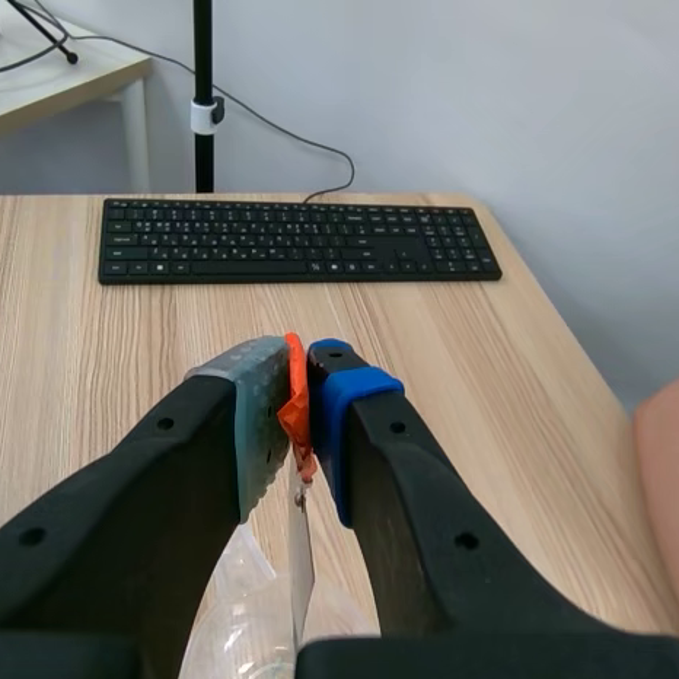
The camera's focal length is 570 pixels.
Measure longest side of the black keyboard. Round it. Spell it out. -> Forty-one centimetres.
